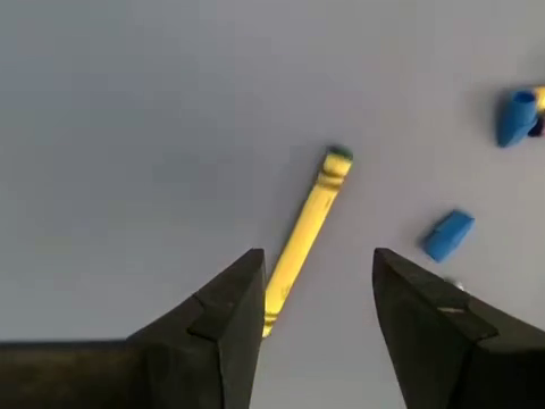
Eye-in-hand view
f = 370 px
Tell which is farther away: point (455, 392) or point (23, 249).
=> point (23, 249)
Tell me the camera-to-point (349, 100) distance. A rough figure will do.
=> 12 cm
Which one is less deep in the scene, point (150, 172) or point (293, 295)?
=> point (150, 172)
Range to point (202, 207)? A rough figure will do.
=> 12 cm
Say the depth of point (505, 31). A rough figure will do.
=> 13 cm
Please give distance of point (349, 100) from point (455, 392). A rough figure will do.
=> 9 cm
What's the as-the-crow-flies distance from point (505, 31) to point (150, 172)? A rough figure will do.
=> 13 cm
